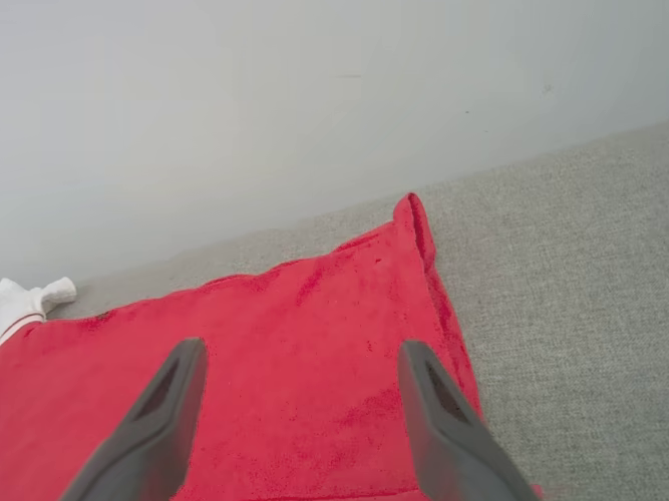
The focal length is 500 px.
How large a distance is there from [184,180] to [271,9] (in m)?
0.20

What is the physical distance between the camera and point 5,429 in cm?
27.4

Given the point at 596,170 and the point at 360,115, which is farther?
the point at 360,115

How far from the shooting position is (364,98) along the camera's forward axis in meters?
0.44

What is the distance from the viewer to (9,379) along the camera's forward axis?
0.31 metres

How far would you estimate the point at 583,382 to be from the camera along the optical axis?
185mm

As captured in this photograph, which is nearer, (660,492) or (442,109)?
(660,492)

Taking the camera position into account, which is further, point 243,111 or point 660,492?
point 243,111

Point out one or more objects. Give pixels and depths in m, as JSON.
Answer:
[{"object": "garment", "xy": [297, 428], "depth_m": 0.206}]

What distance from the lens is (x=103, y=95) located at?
0.45 meters

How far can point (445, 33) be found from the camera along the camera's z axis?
1.323 ft

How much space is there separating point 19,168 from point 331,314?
0.44 metres

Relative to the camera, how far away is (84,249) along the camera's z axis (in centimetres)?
58.1

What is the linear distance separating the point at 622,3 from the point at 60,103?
481 millimetres

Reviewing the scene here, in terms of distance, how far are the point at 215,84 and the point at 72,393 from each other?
0.29m

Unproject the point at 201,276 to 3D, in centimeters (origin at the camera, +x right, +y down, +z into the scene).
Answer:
(-9.0, 1.8, 33.0)

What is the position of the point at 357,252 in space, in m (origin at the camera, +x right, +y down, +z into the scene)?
(0.013, 0.001, 0.275)

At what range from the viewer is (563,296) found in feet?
0.71
